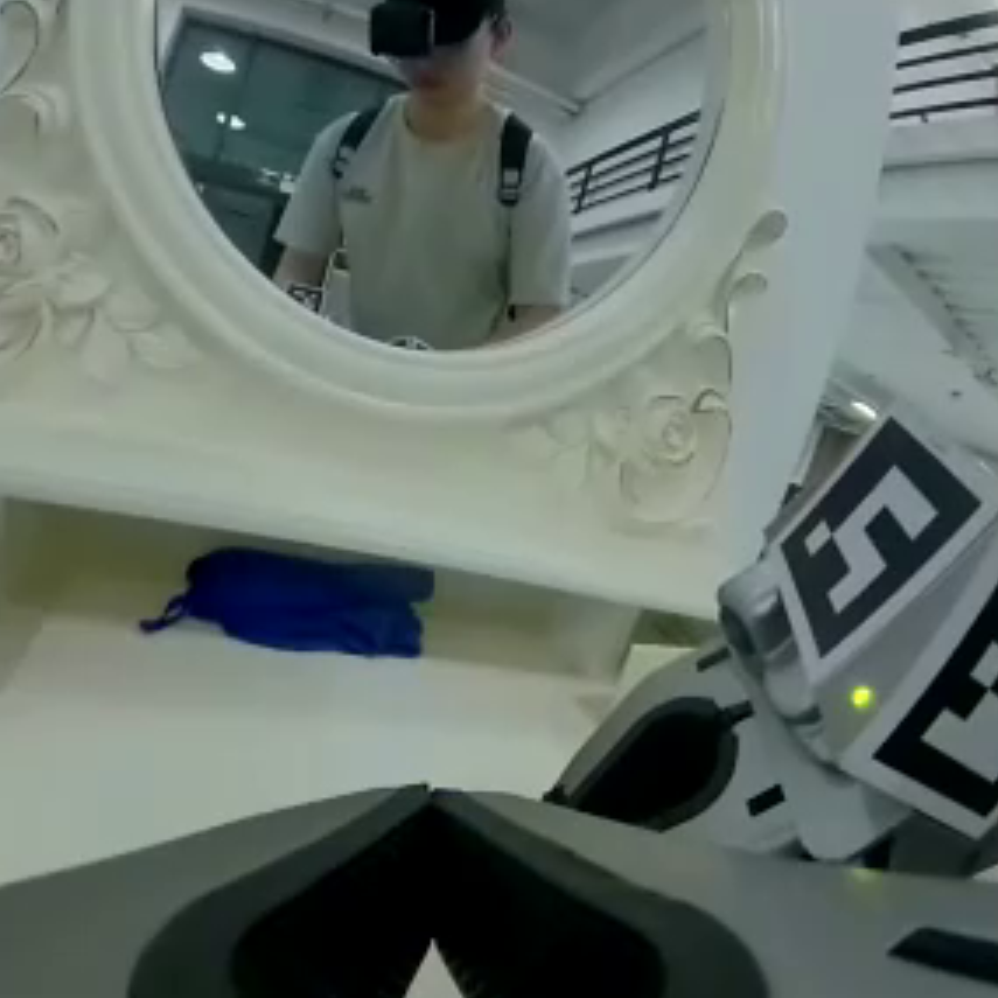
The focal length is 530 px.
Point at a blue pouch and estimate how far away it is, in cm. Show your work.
Position in the image: (295, 604)
Edge pixels: (184, 590), (417, 615)
Span in pixels = √((417 - 184)² + (615 - 590)²) = 234 px
Physical span ≈ 15.3 cm
Distance from the camera = focal length × physical span / span in pixels = 530 × 15.3 / 234 = 34.7 cm
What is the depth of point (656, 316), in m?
0.386
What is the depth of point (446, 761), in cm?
25.4
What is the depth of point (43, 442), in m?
0.249
